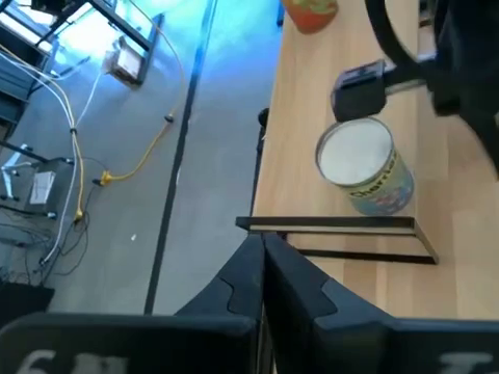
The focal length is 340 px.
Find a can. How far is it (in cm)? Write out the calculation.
Pixel: (362, 165)
Edges: (335, 183), (397, 151)
Size in pixels = sqrt((397 - 335)**2 + (183 - 151)**2) = 70 px
Real size ~ 5.6 cm
Distance = focal length * real size / size in pixels = 340 * 5.6 / 70 = 27.2 cm
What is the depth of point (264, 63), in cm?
203.3
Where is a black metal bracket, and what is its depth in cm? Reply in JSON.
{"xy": [377, 226], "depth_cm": 32.5}
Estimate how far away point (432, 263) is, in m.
0.44
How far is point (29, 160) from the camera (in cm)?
342.2
